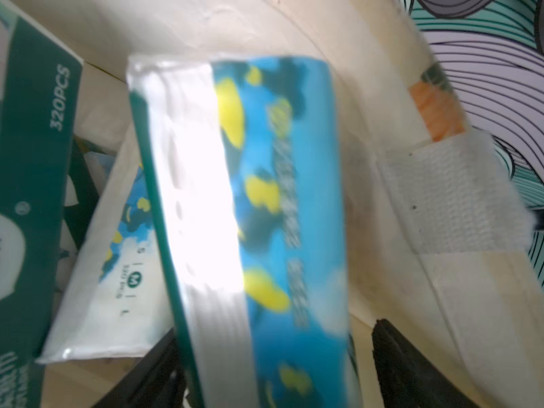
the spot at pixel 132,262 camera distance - 12.5 cm
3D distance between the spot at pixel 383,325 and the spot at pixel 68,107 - 16.4 cm
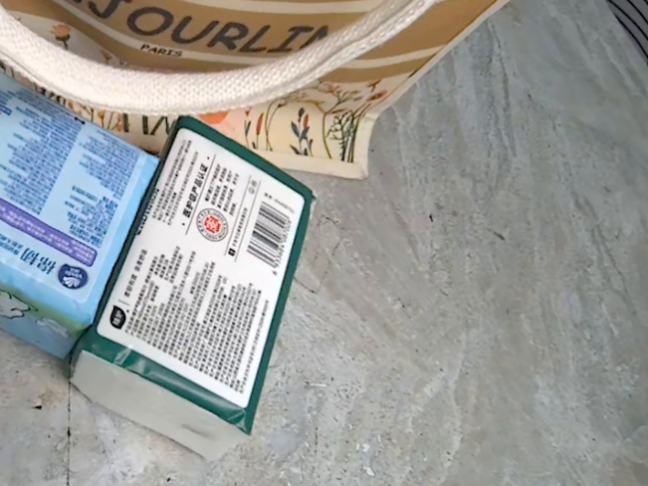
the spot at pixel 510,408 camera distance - 47.0 cm
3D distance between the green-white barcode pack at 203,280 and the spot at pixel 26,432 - 11.2 cm
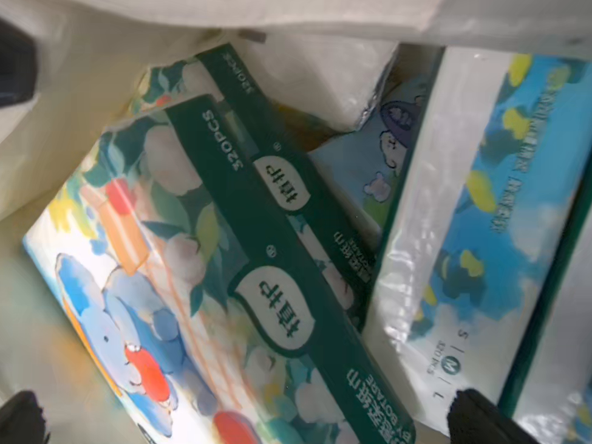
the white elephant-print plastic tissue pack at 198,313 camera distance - 12.7 cm
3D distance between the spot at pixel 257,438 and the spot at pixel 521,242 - 10.9 cm
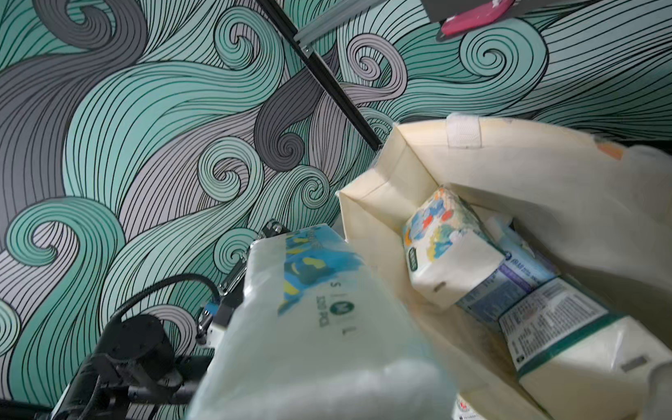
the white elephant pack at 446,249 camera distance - 29.1 cm
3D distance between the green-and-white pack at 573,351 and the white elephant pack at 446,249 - 11.9 cm
